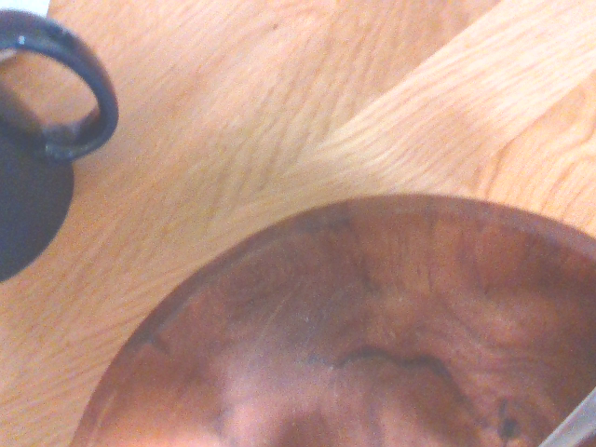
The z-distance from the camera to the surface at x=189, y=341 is 17.7cm.
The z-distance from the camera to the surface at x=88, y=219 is 22.9cm.
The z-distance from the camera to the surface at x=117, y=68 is 24.9cm.
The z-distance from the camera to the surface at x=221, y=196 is 22.5cm.
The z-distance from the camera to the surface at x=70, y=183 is 23.1cm.
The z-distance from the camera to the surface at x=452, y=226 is 17.3cm.
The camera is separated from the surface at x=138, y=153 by 23.6cm.
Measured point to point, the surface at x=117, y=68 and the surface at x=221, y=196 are 7.9cm apart.
